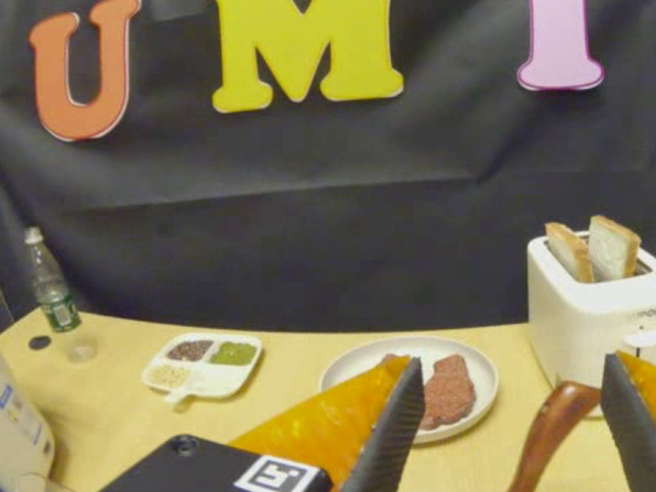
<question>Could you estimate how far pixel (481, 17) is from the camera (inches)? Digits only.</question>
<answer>25.0</answer>
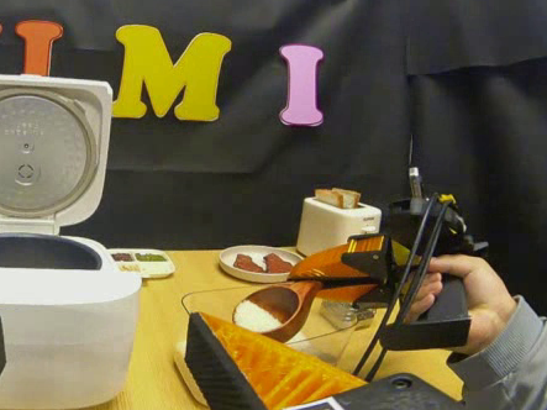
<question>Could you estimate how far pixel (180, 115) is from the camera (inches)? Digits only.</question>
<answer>39.3</answer>
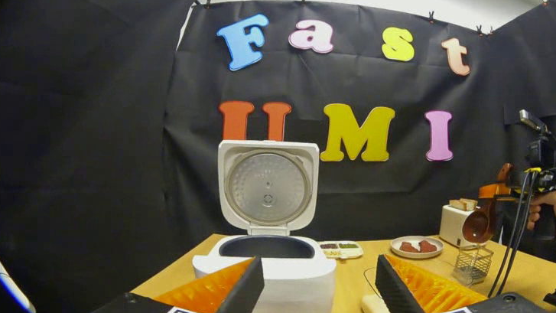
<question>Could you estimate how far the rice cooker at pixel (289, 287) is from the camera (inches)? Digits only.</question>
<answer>11.5</answer>
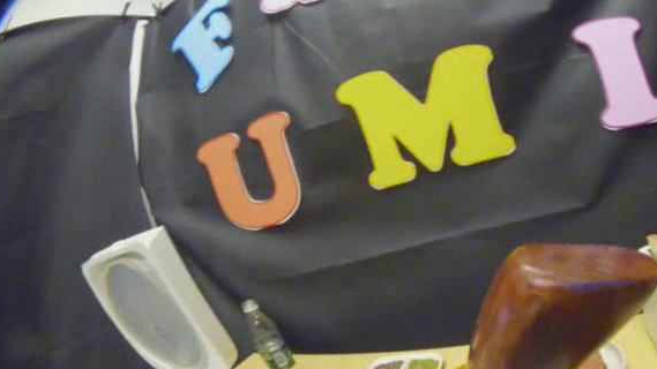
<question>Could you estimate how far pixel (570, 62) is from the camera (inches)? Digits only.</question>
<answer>26.0</answer>
